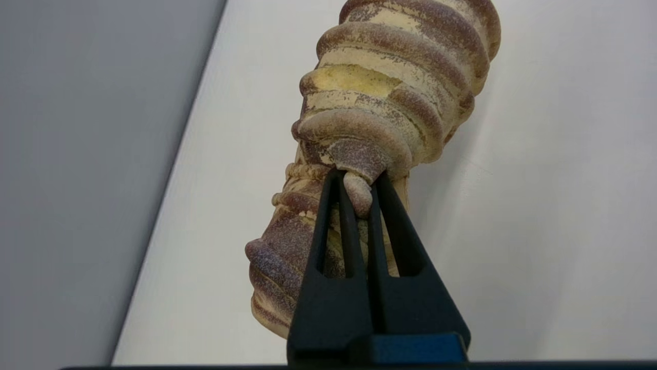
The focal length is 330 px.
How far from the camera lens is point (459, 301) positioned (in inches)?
7.49

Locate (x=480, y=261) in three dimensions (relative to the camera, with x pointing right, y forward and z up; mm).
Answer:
(84, 189, -41)

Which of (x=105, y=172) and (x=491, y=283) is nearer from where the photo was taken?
(x=491, y=283)

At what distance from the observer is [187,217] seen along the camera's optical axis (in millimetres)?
257

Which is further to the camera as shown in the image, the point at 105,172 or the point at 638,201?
the point at 105,172

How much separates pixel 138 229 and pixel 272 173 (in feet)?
0.380

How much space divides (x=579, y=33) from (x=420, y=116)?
14.9 centimetres

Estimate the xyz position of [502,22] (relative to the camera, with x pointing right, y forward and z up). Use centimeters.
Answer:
(10.1, 19.5, 9.9)

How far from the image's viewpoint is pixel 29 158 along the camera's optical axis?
0.570 ft

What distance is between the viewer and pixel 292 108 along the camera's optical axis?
0.235 meters

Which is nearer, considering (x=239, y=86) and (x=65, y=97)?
(x=65, y=97)

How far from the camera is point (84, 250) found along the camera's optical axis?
0.217 meters

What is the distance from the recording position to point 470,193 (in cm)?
19.3

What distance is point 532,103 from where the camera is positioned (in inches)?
7.36

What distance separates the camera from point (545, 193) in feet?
0.593

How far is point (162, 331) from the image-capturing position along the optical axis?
0.255 meters

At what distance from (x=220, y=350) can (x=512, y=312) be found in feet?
0.639

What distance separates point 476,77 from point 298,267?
9.0 cm

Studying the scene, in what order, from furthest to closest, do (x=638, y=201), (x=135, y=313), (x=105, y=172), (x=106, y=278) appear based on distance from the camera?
(x=135, y=313)
(x=106, y=278)
(x=105, y=172)
(x=638, y=201)

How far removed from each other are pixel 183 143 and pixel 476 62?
8.94 inches

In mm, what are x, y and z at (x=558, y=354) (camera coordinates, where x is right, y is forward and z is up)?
(119, 173, -87)

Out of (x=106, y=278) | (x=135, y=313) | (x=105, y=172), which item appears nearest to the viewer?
(x=105, y=172)

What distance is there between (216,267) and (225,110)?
4.68 inches
